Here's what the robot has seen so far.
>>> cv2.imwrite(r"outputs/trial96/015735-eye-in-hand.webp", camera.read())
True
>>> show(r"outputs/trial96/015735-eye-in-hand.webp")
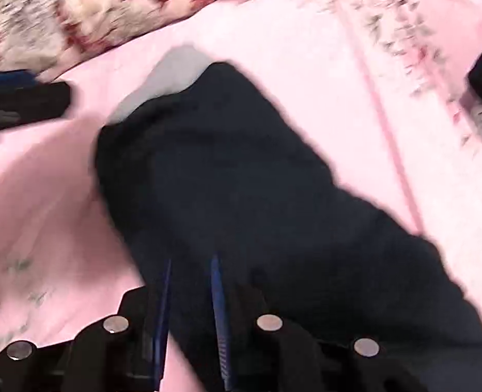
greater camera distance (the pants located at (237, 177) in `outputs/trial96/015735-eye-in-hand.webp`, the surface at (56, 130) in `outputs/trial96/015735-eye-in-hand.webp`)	the surface at (56, 130) in `outputs/trial96/015735-eye-in-hand.webp`
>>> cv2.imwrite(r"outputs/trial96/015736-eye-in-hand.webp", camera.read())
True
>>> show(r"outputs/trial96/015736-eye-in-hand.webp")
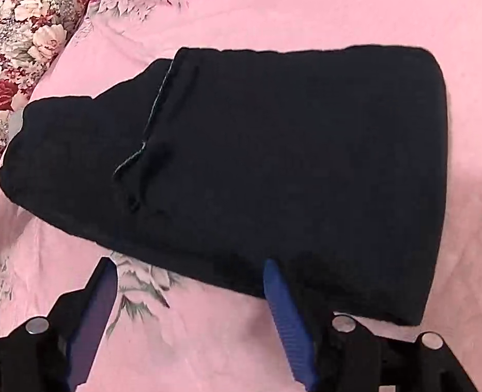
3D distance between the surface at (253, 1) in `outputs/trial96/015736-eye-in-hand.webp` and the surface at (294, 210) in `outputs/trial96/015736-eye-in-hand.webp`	25 centimetres
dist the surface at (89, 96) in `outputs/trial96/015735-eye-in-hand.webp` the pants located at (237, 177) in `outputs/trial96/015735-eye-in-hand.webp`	18 centimetres
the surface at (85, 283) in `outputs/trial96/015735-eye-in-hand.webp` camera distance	19 centimetres
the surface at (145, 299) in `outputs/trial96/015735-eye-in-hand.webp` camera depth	9 centimetres
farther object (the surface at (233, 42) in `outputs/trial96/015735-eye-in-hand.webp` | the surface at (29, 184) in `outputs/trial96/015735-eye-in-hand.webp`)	the surface at (233, 42) in `outputs/trial96/015735-eye-in-hand.webp`
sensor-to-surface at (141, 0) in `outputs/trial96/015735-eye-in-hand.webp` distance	28 centimetres
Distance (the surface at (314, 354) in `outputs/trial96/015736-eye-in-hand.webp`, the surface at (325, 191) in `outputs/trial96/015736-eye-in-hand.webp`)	10 centimetres
